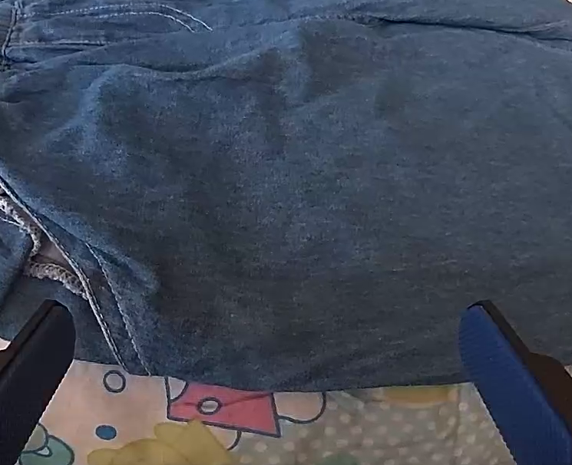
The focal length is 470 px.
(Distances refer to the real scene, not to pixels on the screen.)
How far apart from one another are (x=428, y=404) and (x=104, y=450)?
4.48 inches

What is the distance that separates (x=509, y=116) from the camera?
0.712ft

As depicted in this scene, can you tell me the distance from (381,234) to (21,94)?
0.152 metres

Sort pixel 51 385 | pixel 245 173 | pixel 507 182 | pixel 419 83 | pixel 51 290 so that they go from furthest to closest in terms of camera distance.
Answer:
pixel 419 83 > pixel 507 182 > pixel 245 173 > pixel 51 290 > pixel 51 385

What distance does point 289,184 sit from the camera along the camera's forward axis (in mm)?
175

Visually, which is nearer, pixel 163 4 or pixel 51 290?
pixel 51 290

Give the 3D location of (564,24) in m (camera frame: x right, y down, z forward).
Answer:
(0.207, -0.145, 0.278)

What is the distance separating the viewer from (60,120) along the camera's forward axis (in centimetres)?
16.0

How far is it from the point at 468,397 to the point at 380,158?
0.102 metres

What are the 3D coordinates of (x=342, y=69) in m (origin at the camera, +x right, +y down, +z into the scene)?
(0.026, -0.074, 0.207)

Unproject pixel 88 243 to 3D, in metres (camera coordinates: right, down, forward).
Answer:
(-0.061, 0.004, 0.138)

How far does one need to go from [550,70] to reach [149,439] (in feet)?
0.937

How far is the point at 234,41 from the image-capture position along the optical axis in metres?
0.202

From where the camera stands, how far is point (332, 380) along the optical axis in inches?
5.87

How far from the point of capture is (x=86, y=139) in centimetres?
15.7

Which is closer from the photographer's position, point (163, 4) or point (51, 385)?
point (51, 385)

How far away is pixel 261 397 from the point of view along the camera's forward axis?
15.3 cm

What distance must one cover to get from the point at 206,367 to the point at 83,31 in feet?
0.534

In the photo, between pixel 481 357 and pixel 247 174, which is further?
pixel 247 174

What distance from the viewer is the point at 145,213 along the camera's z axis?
0.496 ft

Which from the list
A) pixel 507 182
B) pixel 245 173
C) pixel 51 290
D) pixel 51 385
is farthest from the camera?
pixel 507 182

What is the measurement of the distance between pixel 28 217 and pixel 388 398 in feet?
0.448

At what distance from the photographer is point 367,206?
17.8 centimetres
